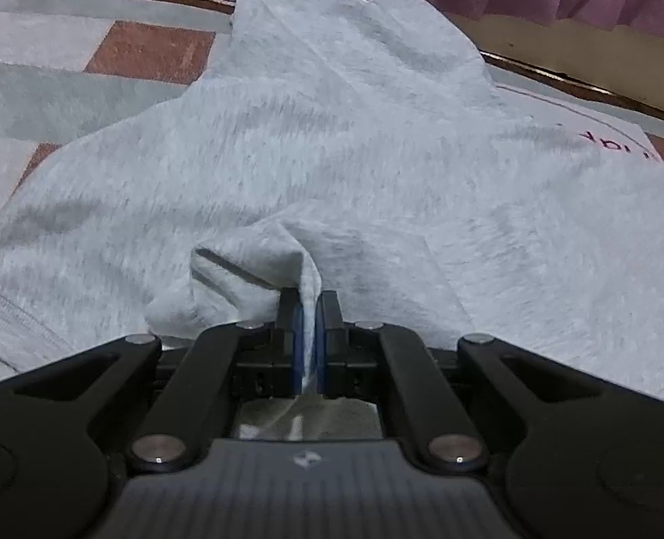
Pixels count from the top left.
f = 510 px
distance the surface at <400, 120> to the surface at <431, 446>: 21.2 cm.
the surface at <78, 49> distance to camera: 25.1 cm.
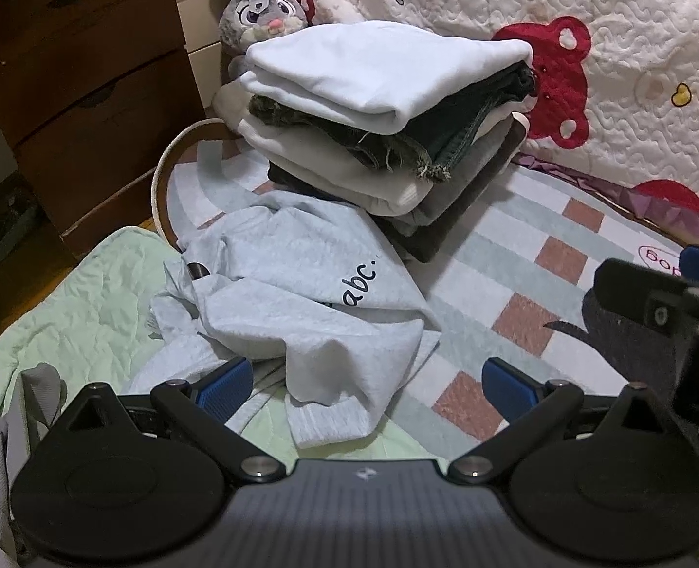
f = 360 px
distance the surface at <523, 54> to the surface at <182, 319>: 52.0 cm.
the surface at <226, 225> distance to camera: 40.3 cm.
